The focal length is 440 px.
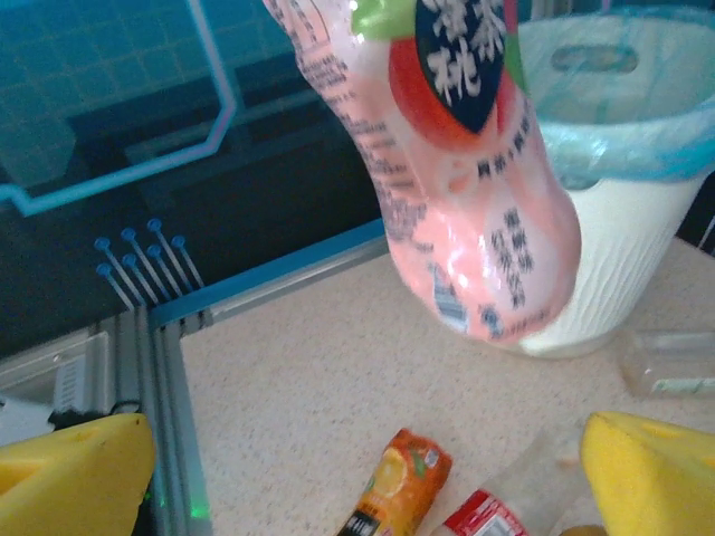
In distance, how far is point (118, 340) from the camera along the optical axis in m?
0.636

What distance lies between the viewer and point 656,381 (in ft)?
1.421

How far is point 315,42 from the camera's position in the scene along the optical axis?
11.6 centimetres

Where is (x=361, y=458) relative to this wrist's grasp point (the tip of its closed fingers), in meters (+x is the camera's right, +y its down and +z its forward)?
(0.001, 0.160, 0.364)

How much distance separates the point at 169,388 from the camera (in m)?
0.574

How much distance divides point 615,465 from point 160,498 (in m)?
0.495

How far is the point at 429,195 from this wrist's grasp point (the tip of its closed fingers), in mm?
76

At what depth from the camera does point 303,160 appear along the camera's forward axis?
2.146ft

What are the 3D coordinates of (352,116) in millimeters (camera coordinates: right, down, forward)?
(-2, -45, 125)

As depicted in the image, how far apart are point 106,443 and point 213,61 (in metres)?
0.553

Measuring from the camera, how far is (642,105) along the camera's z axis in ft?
1.530

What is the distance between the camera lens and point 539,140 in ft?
0.467

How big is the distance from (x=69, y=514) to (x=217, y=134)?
22.80 inches

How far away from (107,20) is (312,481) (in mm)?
535

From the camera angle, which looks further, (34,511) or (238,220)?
(238,220)

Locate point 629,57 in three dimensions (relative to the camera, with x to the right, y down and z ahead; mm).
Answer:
(288, -230, 462)

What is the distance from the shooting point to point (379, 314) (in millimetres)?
600

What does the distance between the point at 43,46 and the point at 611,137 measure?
1.807 ft

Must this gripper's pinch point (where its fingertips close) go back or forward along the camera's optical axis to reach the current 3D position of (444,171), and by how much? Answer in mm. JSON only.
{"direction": "forward", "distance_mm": 37}

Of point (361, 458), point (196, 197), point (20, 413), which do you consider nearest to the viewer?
point (20, 413)

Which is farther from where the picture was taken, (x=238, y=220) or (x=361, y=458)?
(x=238, y=220)

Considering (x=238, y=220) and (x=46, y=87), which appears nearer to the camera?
(x=46, y=87)

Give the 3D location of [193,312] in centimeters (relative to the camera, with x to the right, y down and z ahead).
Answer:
(-25.9, 6.2, 68.4)

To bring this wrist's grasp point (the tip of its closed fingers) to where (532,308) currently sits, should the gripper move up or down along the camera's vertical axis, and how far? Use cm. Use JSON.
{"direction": "up", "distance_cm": 2.2}

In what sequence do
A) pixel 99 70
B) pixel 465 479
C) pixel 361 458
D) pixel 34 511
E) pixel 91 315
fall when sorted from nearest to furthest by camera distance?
pixel 34 511 < pixel 465 479 < pixel 361 458 < pixel 99 70 < pixel 91 315

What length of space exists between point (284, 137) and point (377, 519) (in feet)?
1.611

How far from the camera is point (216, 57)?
52.8 cm
